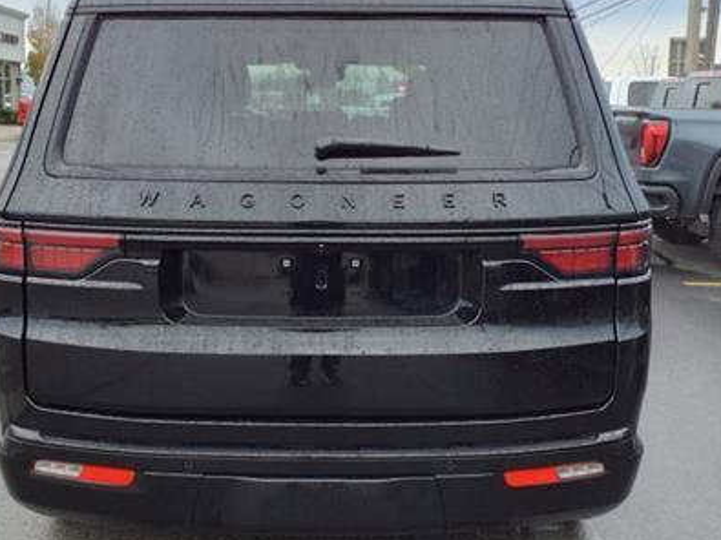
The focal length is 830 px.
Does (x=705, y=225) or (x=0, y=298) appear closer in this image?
(x=0, y=298)

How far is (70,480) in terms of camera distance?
2298 millimetres

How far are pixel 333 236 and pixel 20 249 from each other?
2.80ft

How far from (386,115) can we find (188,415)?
1.00m

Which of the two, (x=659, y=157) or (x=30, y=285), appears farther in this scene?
(x=659, y=157)

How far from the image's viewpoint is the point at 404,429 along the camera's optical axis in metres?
2.28

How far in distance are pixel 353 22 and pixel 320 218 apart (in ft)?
2.12

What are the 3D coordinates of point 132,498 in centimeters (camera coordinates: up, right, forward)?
(-62, -62, 228)

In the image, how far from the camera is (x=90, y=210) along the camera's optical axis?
2.20 m

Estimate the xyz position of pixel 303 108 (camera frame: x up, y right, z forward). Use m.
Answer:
(0.47, -0.16, 2.39)

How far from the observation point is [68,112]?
7.60 feet

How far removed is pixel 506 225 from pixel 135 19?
1.23 m

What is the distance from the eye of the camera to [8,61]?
42.2m

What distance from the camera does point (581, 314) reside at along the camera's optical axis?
233 cm

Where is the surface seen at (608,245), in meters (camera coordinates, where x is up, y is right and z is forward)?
(0.07, 0.68, 2.33)

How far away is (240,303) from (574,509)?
1101 mm

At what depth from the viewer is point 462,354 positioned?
88.5 inches

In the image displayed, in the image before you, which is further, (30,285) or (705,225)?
(705,225)

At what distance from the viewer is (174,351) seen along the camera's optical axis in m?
2.21

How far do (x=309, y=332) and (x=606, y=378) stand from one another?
835mm

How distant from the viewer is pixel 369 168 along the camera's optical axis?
2267mm
